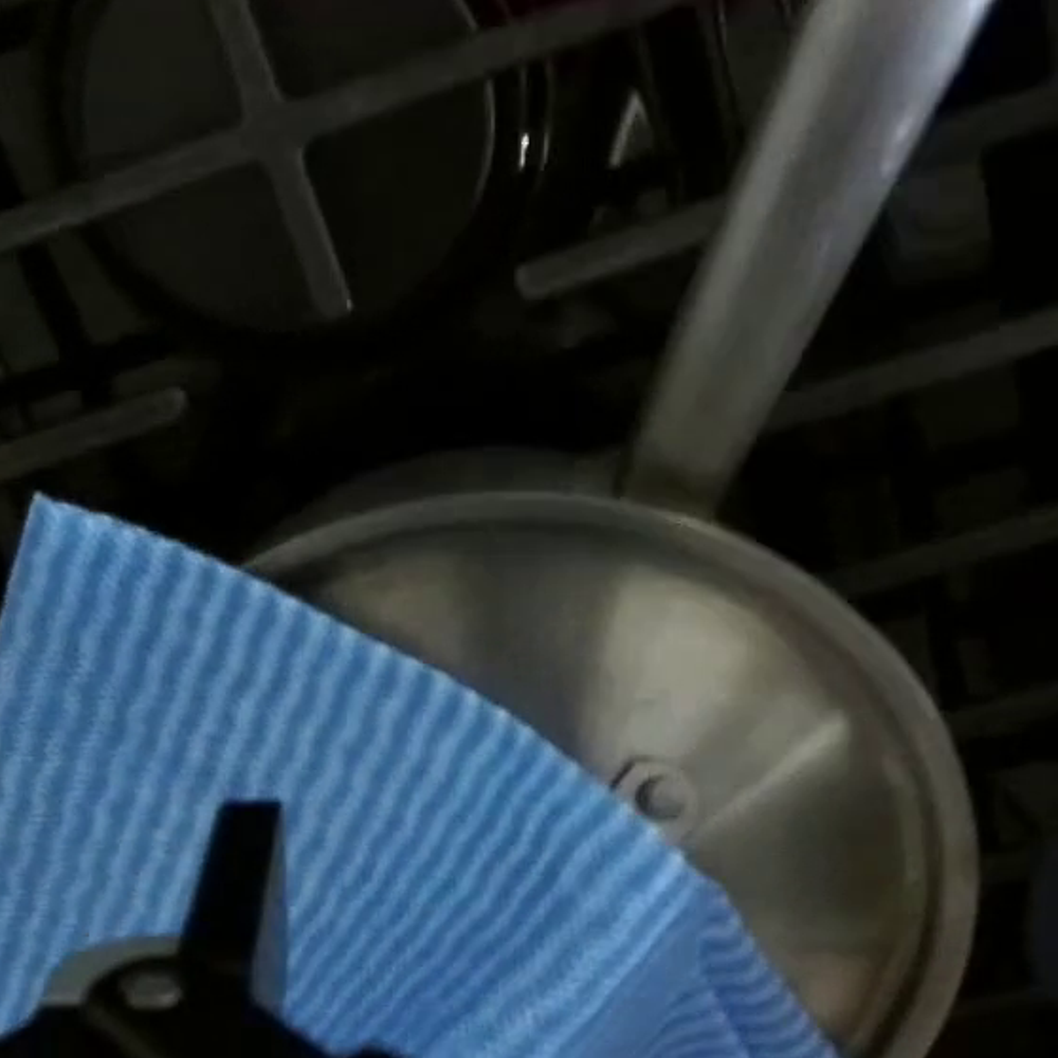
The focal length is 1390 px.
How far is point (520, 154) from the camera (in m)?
0.344
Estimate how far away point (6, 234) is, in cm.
33.3
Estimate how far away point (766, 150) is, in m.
0.240
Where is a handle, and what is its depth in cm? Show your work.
Location: (842, 169)
Edges: (728, 205), (850, 266)
Size in the image = √((850 - 728)² + (266 - 205)²) = 136 px
Real size ≈ 2.4 cm
Depth = focal length × real size / size in the image = 1390 × 2.4 / 136 = 24.5 cm
